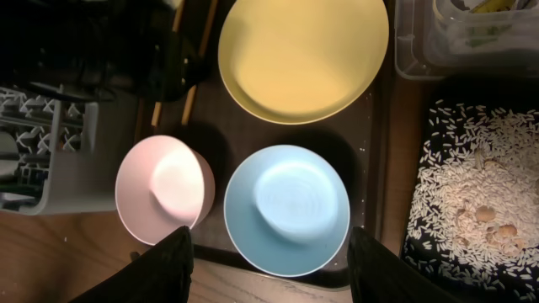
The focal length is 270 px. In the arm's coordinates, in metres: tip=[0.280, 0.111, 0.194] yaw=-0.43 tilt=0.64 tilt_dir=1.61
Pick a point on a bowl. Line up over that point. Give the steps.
Bowl: at (287, 206)
Going straight down, the gripper lands at: (328, 208)
Gap right in the picture ≈ -0.044 m
Gap up in the picture ≈ 0.001 m
Picture right, in the arm's axes = (cos(yaw), sin(yaw)) = (cos(-0.43), sin(-0.43)) = (0.909, -0.417)
Picture up, in the arm's axes = (-sin(yaw), cos(yaw)) = (0.417, 0.909)
Move = gap right × picture right + gap up × picture up = -0.044 × (0.909, -0.417) + 0.001 × (0.417, 0.909) = (-0.040, 0.019) m
Target = tip + move = (0.280, 0.111) + (-0.040, 0.019) = (0.240, 0.130) m
Distance to move = √((-0.040)² + 0.019²) = 0.044 m
Lined up already (within 0.02 m)? 0.044 ≥ 0.02, so no
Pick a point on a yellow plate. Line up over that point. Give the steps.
Yellow plate: at (301, 46)
Going straight down, the gripper lands at: (328, 208)
Gap right in the picture ≈ -0.025 m
Gap up in the picture ≈ 0.180 m
Picture right, in the arm's axes = (cos(yaw), sin(yaw)) = (cos(-0.43), sin(-0.43)) = (0.909, -0.417)
Picture up, in the arm's axes = (-sin(yaw), cos(yaw)) = (0.417, 0.909)
Move = gap right × picture right + gap up × picture up = -0.025 × (0.909, -0.417) + 0.180 × (0.417, 0.909) = (0.052, 0.174) m
Target = tip + move = (0.280, 0.111) + (0.052, 0.174) = (0.332, 0.285) m
Distance to move = √(0.052² + 0.174²) = 0.182 m
Lined up already (within 0.02 m)? 0.182 ≥ 0.02, so no
